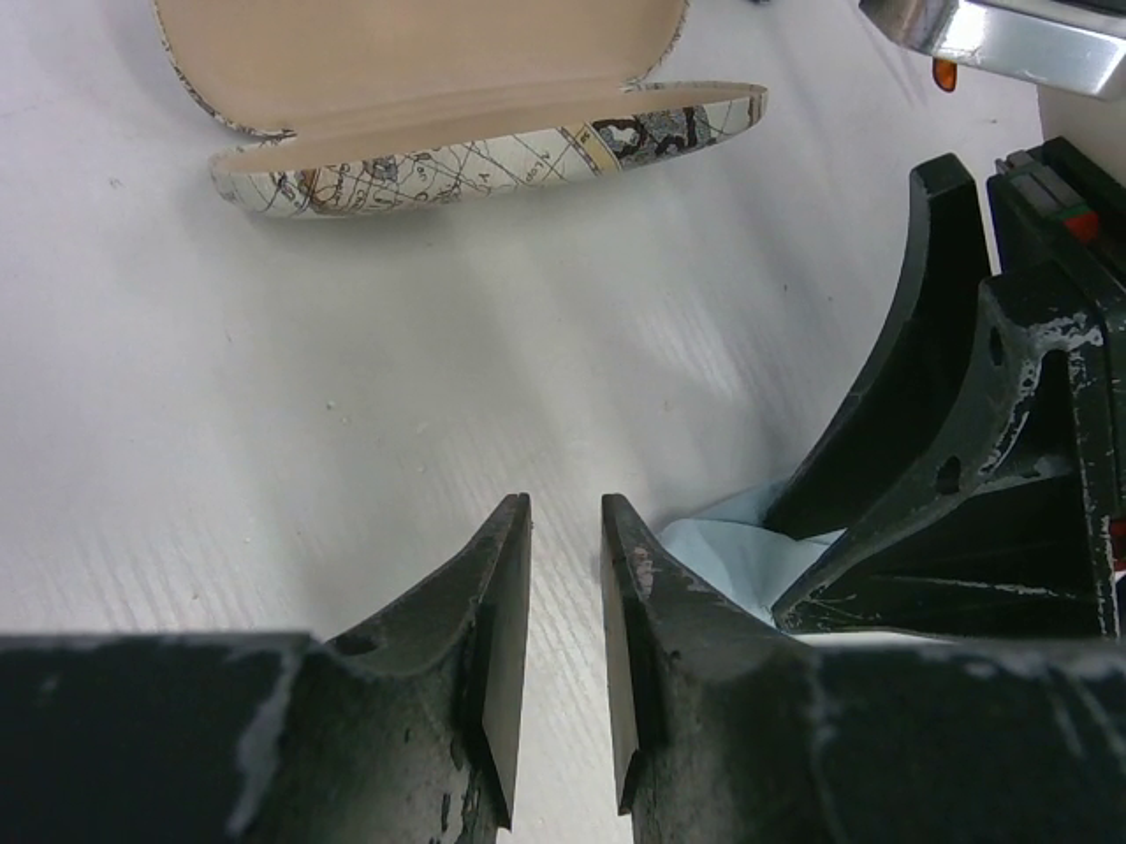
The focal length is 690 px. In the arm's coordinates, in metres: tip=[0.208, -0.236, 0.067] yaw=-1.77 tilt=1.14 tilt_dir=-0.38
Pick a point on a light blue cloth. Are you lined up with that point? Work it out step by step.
Light blue cloth: at (748, 563)
Spot straight below the gripper: (498, 528)
Gap right in the image ~ 0.084 m
Gap up in the image ~ -0.011 m
Image right, in the arm's axes = (cos(yaw), sin(yaw)) = (cos(-1.77), sin(-1.77)) = (-0.198, -0.980)
Image up, in the arm's axes = (-sin(yaw), cos(yaw)) = (0.980, -0.198)
Move = gap right * image right + gap up * image up = 0.084 * (-0.198, -0.980) + (-0.011) * (0.980, -0.198) = (-0.027, -0.080) m
Target = tip + move = (0.208, -0.236) + (-0.027, -0.080) = (0.181, -0.316) m
Distance to move = sqrt((-0.027)**2 + (-0.080)**2) = 0.084 m
Lined up (within 0.02 m)? 0.084 >= 0.02, so no
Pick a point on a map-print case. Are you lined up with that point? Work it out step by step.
Map-print case: at (377, 104)
Spot straight below the gripper: (498, 528)
Gap right in the image ~ -0.041 m
Gap up in the image ~ 0.123 m
Image right, in the arm's axes = (cos(yaw), sin(yaw)) = (cos(-1.77), sin(-1.77)) = (-0.198, -0.980)
Image up, in the arm's axes = (-sin(yaw), cos(yaw)) = (0.980, -0.198)
Move = gap right * image right + gap up * image up = -0.041 * (-0.198, -0.980) + 0.123 * (0.980, -0.198) = (0.129, 0.016) m
Target = tip + move = (0.208, -0.236) + (0.129, 0.016) = (0.337, -0.220) m
Distance to move = sqrt(0.129**2 + 0.016**2) = 0.130 m
Lined up (within 0.02 m)? 0.130 >= 0.02, so no
